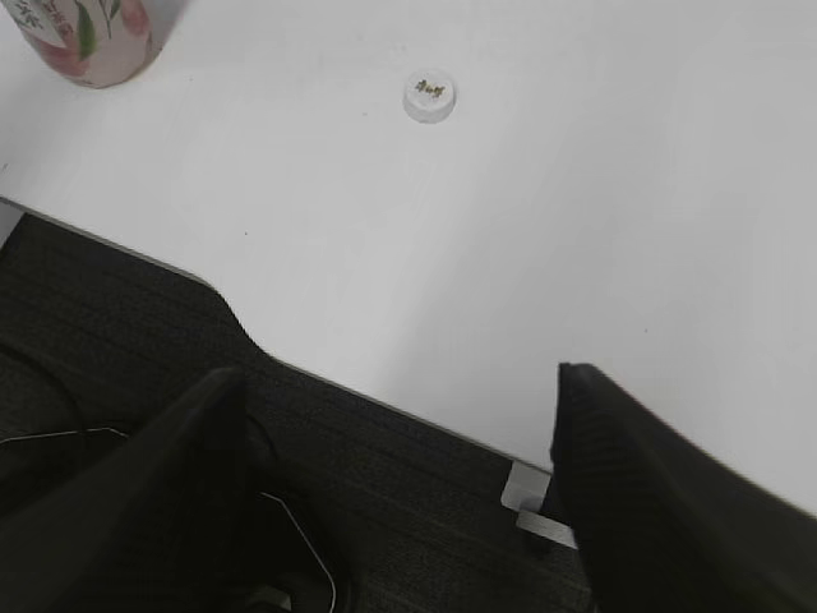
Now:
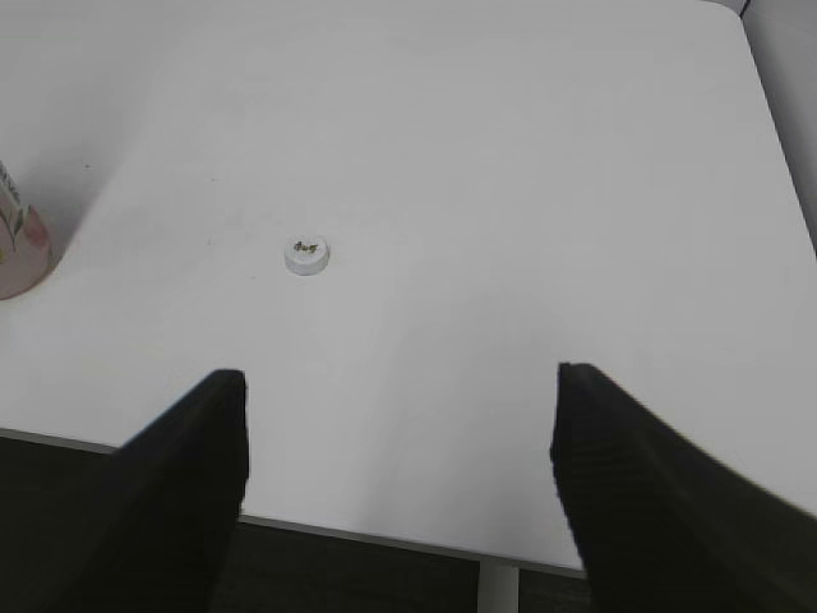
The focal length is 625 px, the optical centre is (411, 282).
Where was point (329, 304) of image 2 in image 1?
[444, 164]
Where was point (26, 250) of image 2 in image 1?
[122, 37]
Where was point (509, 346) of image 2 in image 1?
[643, 257]
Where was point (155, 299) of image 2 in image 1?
[255, 119]
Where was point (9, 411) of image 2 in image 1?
[98, 217]
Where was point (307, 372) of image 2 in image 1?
[405, 239]
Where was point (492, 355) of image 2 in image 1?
[619, 263]
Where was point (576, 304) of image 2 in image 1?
[738, 221]
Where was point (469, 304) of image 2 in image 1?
[606, 195]
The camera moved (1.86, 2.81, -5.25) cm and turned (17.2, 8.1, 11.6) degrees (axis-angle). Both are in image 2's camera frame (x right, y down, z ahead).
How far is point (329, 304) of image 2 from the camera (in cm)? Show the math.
Same point in image 1: (444, 164)
Lens distortion: small
Without the rotation = (444, 164) rotated by (-17.2, -8.1, -11.6) degrees = (350, 357)
Disparity in y = 357 − 304 = 53 px
Pixels from centre = 357 − 282 = 75 px
Depth = (focal length × move down − pixels from centre × move ahead) / disparity = (625 × 2.81 − 75 × (-5.25)) / 53 = (1756.25 − (-393.75)) / 53 = 2150 / 53 = 40.6 cm
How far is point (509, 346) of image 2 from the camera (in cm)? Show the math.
Same point in image 1: (643, 257)
Lens distortion: small
Without the rotation = (643, 257) rotated by (-17.2, -8.1, -11.6) degrees = (560, 407)
Disparity in y = 407 − 346 = 61 px
Pixels from centre = 407 − 282 = 125 px
Depth = (focal length × move down − pixels from centre × move ahead) / disparity = (625 × 2.81 − 125 × (-5.25)) / 61 = (1756.25 − (-656.25)) / 61 = 2412.5 / 61 = 39.5 cm
